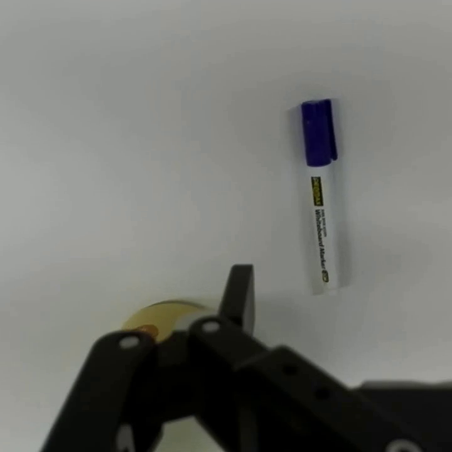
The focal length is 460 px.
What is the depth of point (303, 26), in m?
0.262
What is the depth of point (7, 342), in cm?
32.8
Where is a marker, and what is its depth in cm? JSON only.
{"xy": [317, 113], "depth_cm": 27.1}
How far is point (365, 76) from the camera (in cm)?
27.5
